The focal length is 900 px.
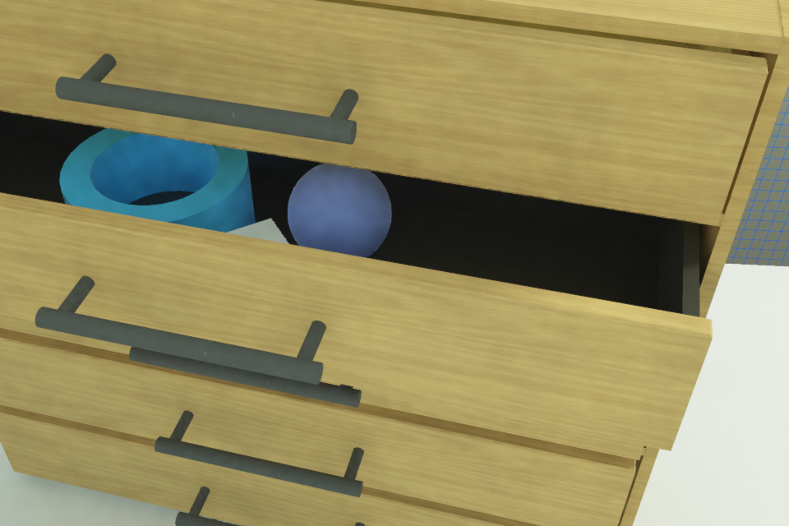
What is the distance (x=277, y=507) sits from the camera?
27.86 inches

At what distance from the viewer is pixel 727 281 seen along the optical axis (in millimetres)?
981

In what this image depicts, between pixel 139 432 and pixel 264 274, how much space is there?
0.305 metres

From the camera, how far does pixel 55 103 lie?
1.595 ft

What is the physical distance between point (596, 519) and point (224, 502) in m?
0.296

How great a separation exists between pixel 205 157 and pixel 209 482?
27.7 centimetres

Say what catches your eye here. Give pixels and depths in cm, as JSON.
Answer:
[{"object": "ball", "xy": [339, 210], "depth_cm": 50.6}]

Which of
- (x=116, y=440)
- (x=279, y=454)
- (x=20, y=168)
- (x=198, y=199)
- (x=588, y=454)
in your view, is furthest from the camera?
(x=116, y=440)

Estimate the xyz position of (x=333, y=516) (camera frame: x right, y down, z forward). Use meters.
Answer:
(-0.047, 0.197, 0.696)

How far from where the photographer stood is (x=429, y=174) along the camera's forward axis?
1.496ft

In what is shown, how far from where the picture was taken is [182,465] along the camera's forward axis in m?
0.701

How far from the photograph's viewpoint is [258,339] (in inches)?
18.63

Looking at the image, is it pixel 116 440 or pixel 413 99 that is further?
pixel 116 440

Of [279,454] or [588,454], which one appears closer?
[588,454]

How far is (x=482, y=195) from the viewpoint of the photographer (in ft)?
1.892

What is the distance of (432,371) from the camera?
456mm

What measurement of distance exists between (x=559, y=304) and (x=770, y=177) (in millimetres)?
945

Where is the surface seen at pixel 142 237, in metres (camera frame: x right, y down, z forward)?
(-0.124, -0.013, 0.443)
